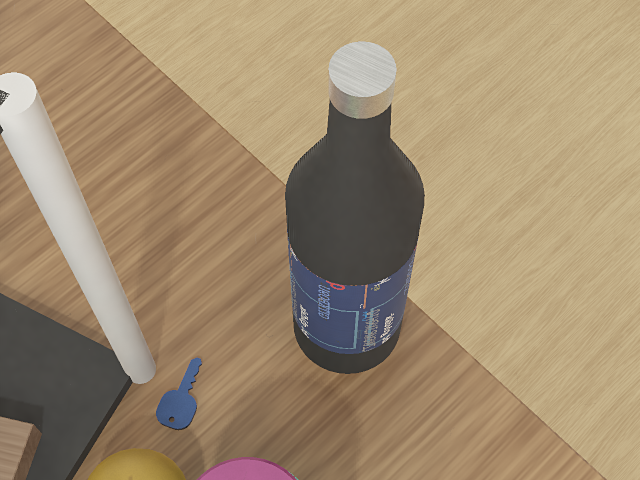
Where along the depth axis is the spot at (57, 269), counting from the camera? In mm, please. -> 740 mm
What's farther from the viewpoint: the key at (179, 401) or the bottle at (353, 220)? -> the key
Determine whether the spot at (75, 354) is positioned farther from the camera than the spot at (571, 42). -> no
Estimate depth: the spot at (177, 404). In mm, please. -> 691 mm
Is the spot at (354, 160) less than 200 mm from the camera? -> no
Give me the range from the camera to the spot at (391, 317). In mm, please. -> 638 mm
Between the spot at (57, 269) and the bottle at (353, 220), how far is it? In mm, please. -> 303 mm
